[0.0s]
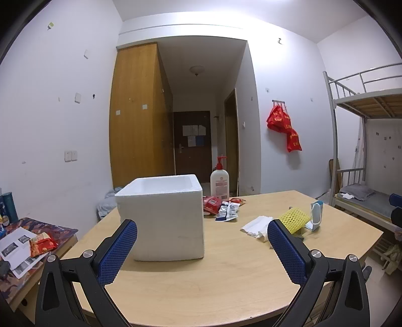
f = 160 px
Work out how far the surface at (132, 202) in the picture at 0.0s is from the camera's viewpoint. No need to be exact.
27 cm

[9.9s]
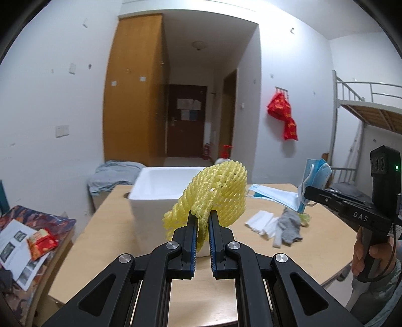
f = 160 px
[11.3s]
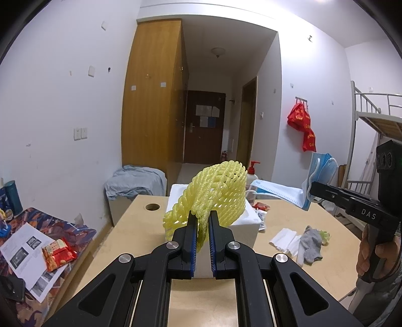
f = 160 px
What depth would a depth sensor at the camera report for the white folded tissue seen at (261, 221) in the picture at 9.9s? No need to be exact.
45 cm

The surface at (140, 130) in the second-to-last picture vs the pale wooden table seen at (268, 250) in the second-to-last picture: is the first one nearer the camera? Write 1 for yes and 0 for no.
0

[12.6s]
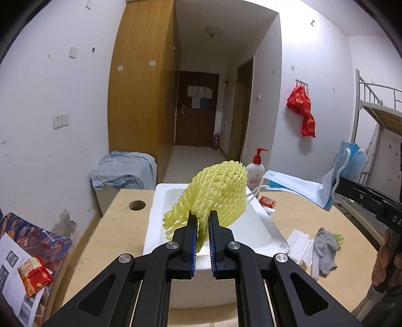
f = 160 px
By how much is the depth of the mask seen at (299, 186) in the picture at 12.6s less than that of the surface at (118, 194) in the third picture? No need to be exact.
112 cm

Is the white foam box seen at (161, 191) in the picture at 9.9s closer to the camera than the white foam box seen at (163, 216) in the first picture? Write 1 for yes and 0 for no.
0

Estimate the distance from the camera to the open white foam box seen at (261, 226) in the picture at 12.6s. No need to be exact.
20 cm

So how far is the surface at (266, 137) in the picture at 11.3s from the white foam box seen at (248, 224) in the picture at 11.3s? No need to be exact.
196 cm

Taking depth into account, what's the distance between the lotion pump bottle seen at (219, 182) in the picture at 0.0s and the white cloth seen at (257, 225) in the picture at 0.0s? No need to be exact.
26 cm

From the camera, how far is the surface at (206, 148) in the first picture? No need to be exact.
432 cm

